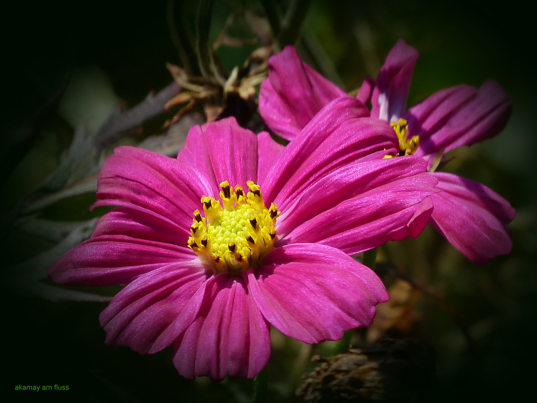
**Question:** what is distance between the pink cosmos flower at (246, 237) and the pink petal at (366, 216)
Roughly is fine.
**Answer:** The real-world distance between the pink cosmos flower at (246, 237) and the pink petal at (366, 216) is approximately 2 cm.

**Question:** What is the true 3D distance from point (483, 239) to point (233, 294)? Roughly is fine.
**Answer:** Between point (483, 239) and point (233, 294), the distance is 5 cm.

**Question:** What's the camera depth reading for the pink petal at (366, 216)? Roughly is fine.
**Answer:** The pink petal at (366, 216) lies at roughly 12 cm from the camera.

